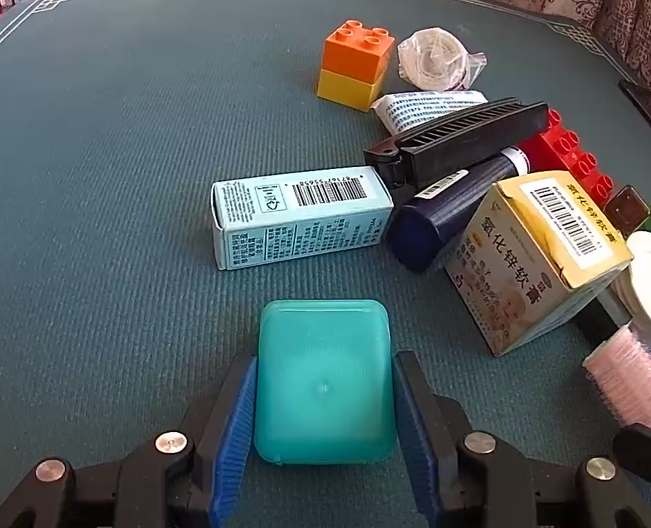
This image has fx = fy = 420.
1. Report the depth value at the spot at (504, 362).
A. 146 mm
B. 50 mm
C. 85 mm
A
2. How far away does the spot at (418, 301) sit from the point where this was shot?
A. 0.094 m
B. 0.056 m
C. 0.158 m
C
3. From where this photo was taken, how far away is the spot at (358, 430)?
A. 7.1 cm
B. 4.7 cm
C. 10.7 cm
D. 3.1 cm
C
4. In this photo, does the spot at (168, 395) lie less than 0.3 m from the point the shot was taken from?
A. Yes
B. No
A
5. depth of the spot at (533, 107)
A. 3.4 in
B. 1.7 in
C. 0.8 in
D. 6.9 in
D
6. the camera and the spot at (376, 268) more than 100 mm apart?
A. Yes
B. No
A
